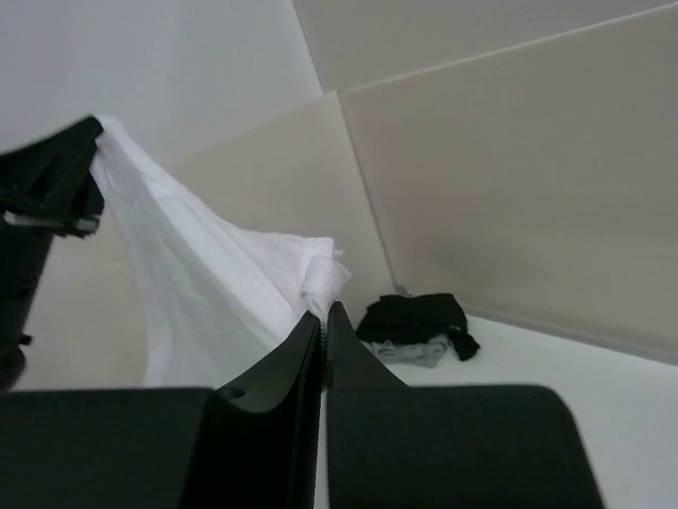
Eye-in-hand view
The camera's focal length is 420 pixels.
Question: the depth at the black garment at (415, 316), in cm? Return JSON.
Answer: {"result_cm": 94.2}

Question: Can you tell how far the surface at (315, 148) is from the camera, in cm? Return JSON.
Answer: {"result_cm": 94.8}

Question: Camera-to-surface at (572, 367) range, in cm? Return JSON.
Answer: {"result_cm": 74.8}

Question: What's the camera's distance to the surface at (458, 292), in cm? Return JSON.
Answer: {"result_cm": 102.5}

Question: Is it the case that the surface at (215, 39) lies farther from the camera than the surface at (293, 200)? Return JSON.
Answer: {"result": false}

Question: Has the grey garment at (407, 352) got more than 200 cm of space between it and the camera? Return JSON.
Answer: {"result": false}

